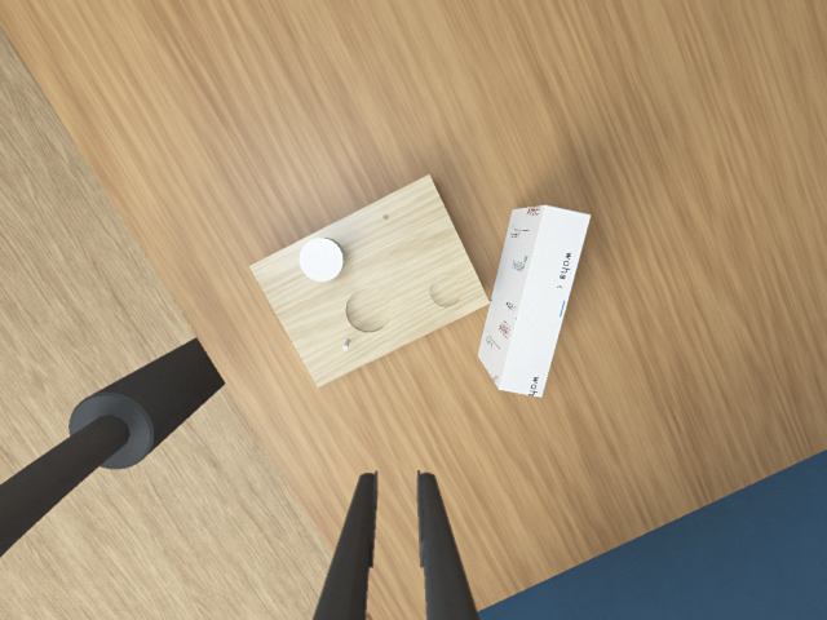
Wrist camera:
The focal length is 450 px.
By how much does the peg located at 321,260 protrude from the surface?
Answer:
2.7 cm
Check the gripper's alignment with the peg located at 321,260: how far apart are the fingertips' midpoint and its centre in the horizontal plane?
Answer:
7.9 cm
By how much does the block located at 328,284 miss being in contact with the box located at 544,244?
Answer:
1.0 cm
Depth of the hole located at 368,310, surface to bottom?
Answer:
0.8 cm
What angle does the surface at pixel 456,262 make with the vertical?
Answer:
90°
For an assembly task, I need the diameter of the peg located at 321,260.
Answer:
3.9 cm
